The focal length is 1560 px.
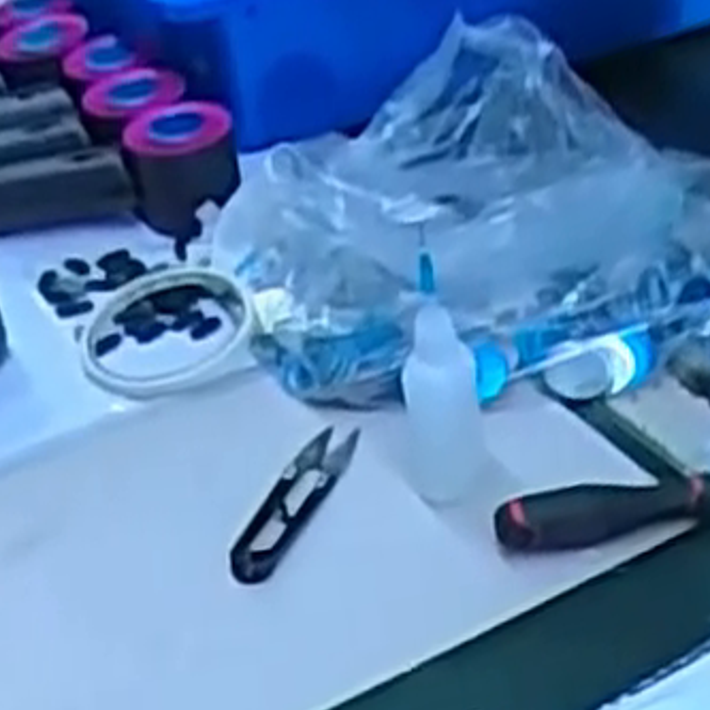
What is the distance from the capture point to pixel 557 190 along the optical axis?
73.3 centimetres

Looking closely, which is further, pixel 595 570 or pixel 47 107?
pixel 47 107

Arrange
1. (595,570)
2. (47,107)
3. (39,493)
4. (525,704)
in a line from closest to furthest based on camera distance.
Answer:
(525,704)
(595,570)
(39,493)
(47,107)

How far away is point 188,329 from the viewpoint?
2.593ft

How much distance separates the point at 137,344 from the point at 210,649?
23.2cm

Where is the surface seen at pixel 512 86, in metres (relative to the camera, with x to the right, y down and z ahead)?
(0.079, -0.133, 0.786)

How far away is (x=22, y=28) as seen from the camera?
3.320ft

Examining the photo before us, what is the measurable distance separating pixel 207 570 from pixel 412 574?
0.274ft

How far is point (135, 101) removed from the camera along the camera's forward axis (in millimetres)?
918

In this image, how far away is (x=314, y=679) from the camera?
565mm

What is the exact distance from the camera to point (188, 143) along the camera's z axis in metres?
0.868

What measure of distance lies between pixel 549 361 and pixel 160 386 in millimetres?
184

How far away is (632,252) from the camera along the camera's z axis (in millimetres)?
763

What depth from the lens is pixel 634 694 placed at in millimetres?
546

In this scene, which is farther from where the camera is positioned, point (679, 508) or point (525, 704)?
point (679, 508)

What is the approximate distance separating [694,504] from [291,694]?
18.2cm

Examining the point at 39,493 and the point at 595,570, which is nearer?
the point at 595,570

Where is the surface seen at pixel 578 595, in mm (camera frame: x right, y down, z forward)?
(87, 93, 597)

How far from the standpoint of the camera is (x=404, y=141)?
0.804 meters

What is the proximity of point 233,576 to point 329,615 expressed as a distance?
45 millimetres

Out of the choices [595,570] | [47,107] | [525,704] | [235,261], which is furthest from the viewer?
[47,107]

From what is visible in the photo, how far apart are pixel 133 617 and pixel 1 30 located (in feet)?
1.754

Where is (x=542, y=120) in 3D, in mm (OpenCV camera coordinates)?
(96, -119, 806)
